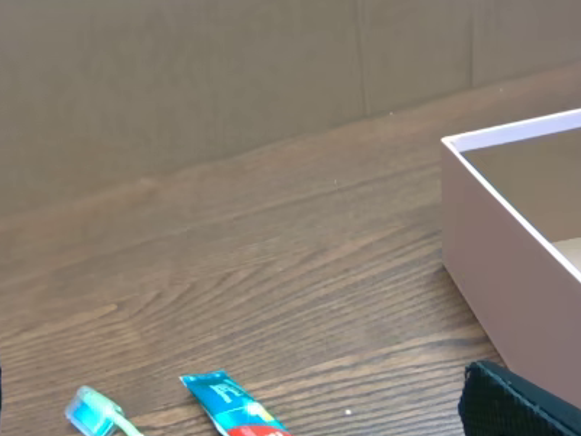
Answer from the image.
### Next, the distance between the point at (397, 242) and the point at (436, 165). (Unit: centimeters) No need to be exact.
About 13 centimetres.

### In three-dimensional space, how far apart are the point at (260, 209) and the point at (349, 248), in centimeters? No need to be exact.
Close to 12 centimetres.

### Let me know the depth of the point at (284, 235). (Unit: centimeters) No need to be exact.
Close to 43 centimetres.

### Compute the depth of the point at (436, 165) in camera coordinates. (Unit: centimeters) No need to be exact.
I'd estimate 49 centimetres.

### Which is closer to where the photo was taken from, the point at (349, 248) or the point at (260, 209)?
That would be the point at (349, 248).

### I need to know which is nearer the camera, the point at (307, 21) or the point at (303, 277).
The point at (303, 277) is closer.

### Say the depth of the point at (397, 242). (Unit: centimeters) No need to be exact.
That's 40 centimetres.

